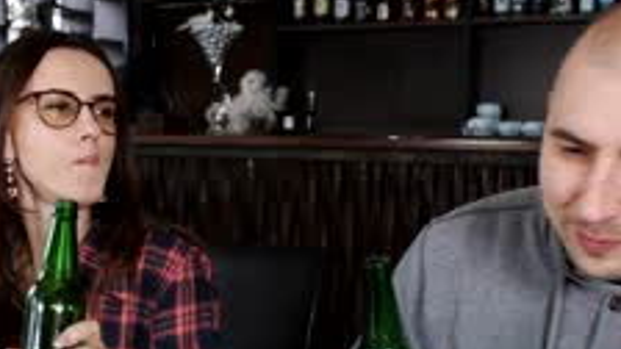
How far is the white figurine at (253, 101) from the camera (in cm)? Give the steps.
Edges: (256, 69), (256, 132)
Actual size ≈ 27.1 cm
Size in the image = 132 − 69 = 63 px
Focal length ≈ 1040 px
Depth = focal length × actual size ÷ size in the image = 1040 × 27.1 ÷ 63 = 447.4 cm
